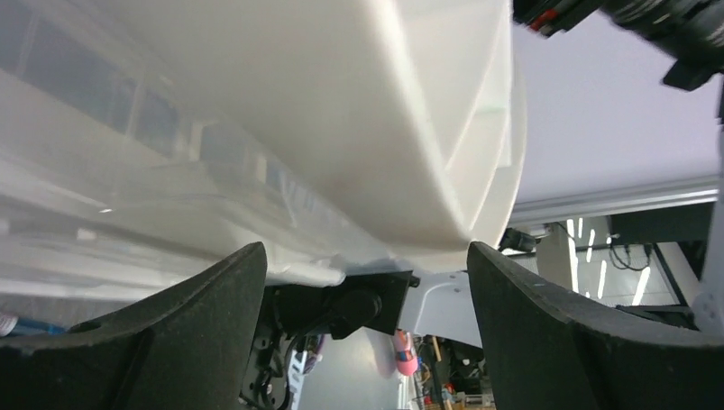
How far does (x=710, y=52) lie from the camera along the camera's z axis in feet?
0.791

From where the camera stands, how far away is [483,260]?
126 mm

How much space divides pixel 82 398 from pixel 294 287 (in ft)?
1.116

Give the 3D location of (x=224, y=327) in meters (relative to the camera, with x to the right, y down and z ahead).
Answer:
(-0.037, 0.033, 0.106)

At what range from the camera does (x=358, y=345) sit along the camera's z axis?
2.024 ft

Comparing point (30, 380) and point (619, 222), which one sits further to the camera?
point (619, 222)

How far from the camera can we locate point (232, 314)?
112 millimetres

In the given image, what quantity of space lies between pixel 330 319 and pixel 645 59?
21.05 inches

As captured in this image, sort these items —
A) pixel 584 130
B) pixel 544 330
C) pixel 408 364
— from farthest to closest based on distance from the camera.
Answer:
pixel 408 364 > pixel 584 130 > pixel 544 330

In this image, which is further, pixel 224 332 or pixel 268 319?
pixel 268 319

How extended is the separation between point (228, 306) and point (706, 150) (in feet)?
2.479

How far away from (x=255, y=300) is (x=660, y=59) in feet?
2.050

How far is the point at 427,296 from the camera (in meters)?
0.349

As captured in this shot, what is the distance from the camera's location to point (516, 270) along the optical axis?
0.359 feet

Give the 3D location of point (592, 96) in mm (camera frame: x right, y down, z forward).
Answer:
(341, -160, 563)

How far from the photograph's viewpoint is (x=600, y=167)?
2.105ft

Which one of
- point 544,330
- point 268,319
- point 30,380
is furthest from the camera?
point 268,319

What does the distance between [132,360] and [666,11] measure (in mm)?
307

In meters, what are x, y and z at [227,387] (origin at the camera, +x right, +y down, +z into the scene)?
(-0.037, 0.051, 0.109)

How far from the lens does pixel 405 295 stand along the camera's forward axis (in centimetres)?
34.9

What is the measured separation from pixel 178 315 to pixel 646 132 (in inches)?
27.92

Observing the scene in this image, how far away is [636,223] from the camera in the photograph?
0.785 m

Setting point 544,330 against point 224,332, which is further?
point 224,332
